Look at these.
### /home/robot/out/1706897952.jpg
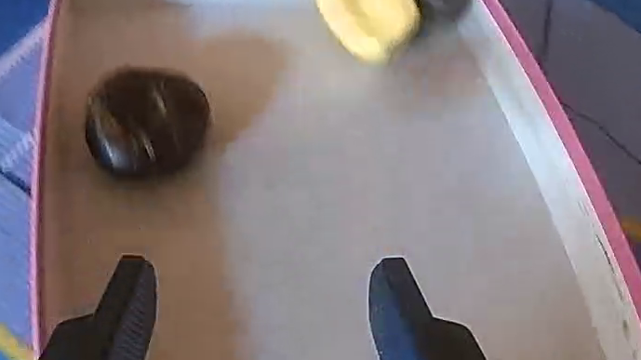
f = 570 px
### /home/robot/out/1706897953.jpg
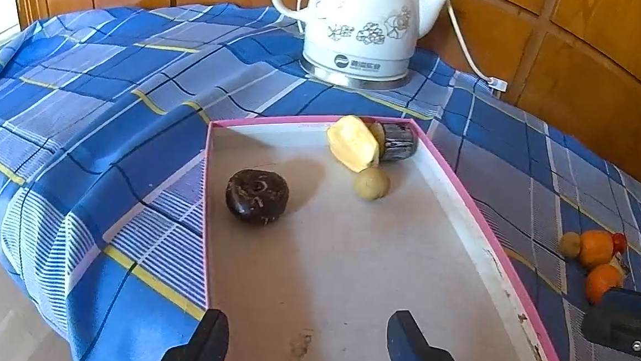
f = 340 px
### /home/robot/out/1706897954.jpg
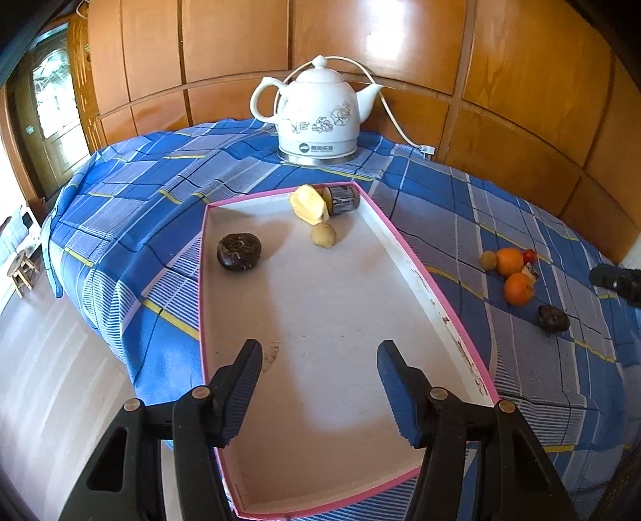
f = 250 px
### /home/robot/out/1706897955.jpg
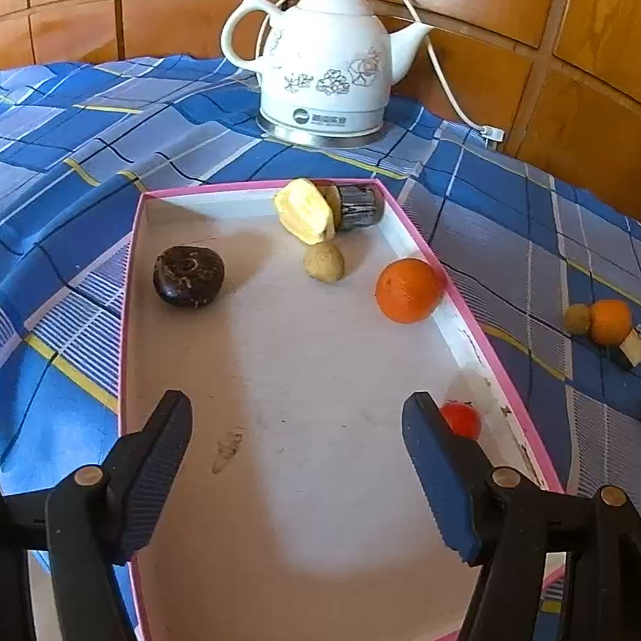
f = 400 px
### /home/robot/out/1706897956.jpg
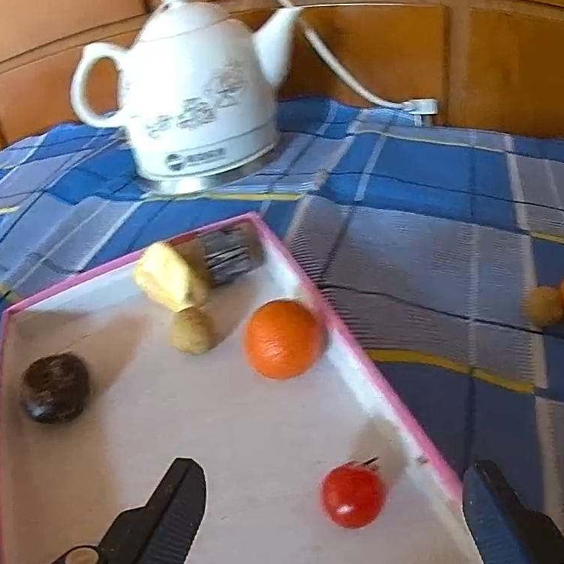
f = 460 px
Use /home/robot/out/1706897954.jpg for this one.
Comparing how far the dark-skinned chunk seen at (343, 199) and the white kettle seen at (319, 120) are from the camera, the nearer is the dark-skinned chunk.
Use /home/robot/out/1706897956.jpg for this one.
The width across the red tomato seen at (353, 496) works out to 3 centimetres.
